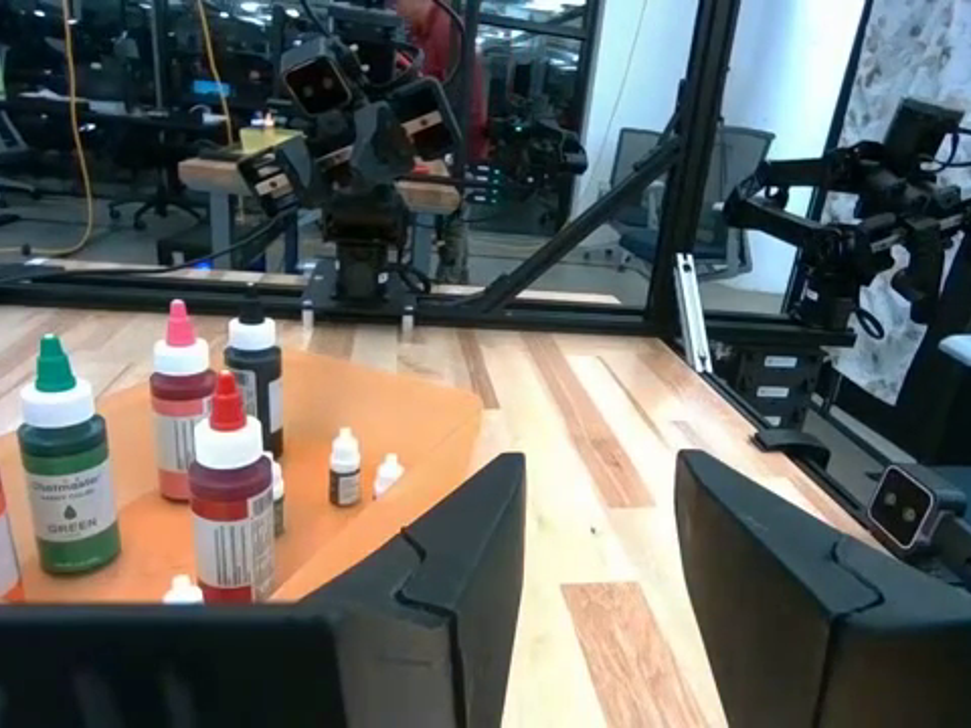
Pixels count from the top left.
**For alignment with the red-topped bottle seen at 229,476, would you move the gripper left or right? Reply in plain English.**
Going by the photo, left.

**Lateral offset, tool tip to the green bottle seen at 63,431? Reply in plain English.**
Estimate: 23.5 cm to the left.

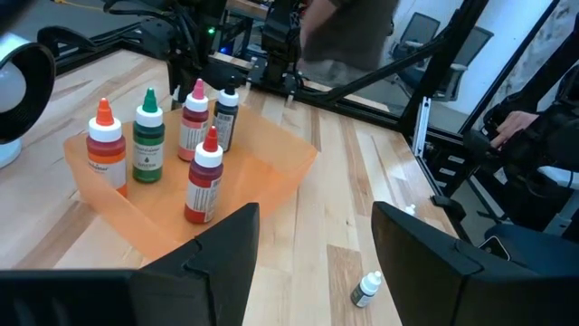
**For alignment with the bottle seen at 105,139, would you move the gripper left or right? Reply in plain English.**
Going by the photo, left.

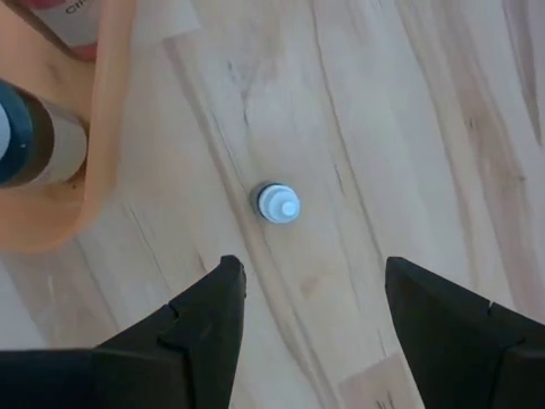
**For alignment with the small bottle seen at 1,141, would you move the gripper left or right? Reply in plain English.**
Going by the photo, left.

